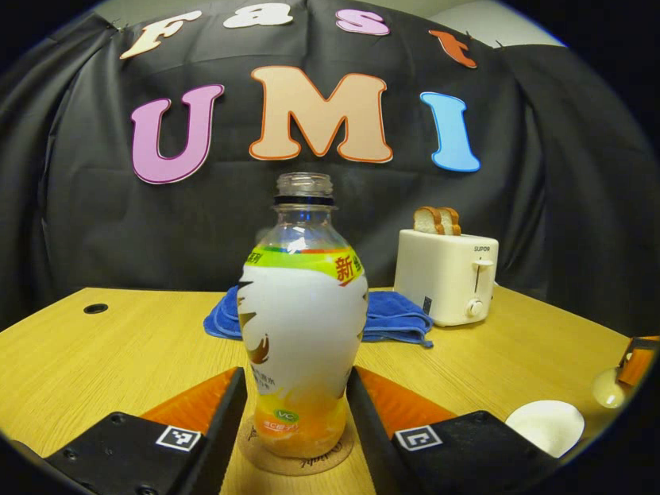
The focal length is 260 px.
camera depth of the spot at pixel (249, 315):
0.097 m
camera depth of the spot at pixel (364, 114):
0.567 m
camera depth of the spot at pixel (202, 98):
0.468 m
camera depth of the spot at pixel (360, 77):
0.545 m
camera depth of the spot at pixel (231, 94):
0.482 m
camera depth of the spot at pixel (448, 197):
0.662 m
